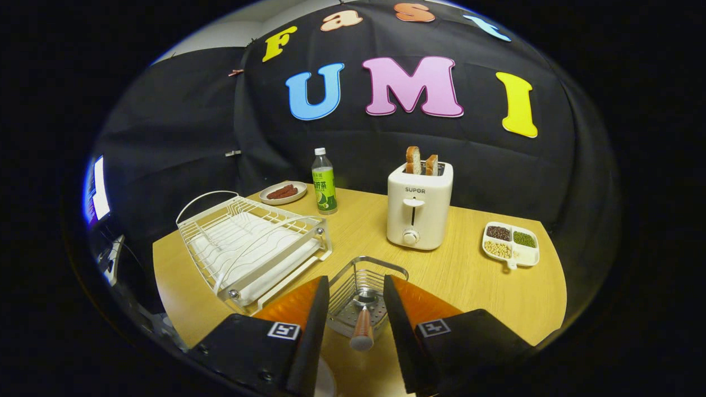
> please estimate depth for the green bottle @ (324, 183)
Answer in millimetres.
505 millimetres
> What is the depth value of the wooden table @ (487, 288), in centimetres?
21.3 centimetres
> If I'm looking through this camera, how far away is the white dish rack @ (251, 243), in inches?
15.4 inches
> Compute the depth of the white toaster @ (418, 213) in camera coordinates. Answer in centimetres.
31.2 centimetres
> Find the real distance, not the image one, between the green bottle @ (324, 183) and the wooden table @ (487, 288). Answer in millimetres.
479 millimetres
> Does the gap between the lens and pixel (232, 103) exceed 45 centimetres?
yes
